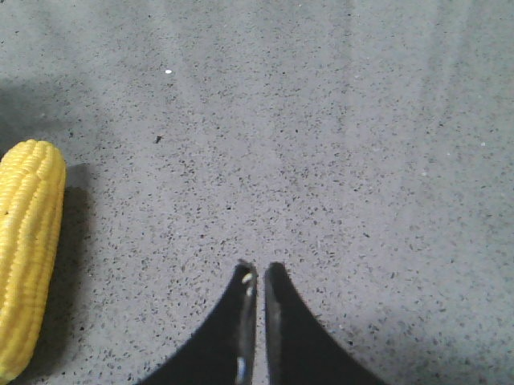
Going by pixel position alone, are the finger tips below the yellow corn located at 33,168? Yes.
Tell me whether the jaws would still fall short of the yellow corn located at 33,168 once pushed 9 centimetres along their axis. Yes.
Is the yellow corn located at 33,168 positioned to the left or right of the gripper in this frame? Left.
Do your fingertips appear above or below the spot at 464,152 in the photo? Below.
